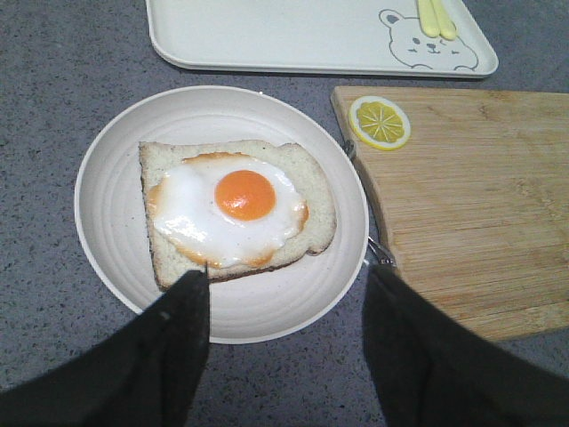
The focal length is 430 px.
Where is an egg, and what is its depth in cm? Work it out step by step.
Location: (228, 208)
Opposite edges: (182, 163), (272, 253)
Size in pixels = √((272 − 182)² + (253 − 163)²) = 127 px
True size ≈ 8.8 cm
Distance from the camera = focal length × true size ÷ size in pixels = 430 × 8.8 ÷ 127 = 29.8 cm
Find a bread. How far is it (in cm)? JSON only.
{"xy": [158, 157], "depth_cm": 30.4}
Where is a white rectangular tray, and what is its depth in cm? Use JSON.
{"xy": [279, 36], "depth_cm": 43.4}
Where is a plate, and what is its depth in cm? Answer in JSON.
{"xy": [260, 307], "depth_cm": 28.6}
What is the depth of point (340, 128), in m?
0.394
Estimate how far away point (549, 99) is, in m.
0.475
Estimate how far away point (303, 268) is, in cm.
31.2
